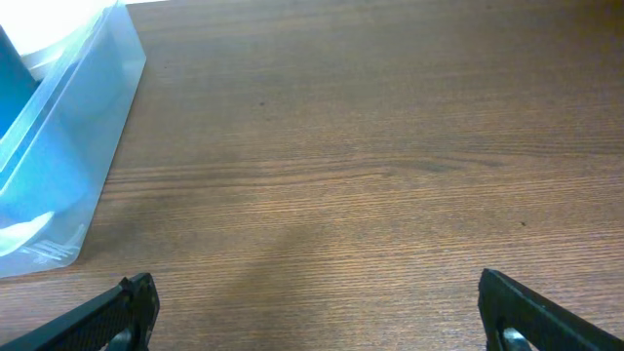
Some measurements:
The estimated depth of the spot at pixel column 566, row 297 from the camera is 206 millimeters.
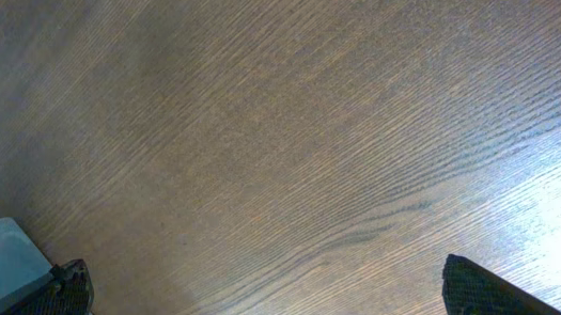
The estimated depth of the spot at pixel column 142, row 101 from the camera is 312 millimeters.
